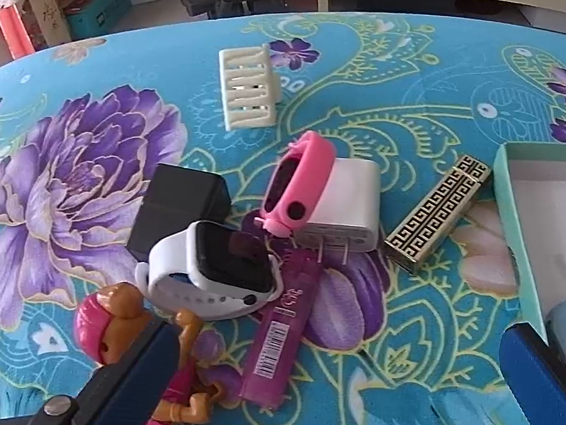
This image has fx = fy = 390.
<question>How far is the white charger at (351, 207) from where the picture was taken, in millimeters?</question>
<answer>Somewhere near 187 mm.</answer>
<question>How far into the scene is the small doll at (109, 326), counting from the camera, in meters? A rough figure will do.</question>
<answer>It's roughly 0.14 m from the lens.</answer>
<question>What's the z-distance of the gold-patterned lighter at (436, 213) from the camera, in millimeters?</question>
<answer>About 197 mm from the camera.</answer>
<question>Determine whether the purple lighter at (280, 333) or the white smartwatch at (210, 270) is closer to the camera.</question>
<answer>The white smartwatch is nearer the lens.</answer>
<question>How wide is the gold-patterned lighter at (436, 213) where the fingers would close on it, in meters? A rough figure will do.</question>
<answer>Maybe 0.02 m.</answer>
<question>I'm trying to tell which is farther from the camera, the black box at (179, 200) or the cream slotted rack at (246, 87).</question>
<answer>The cream slotted rack is further.</answer>
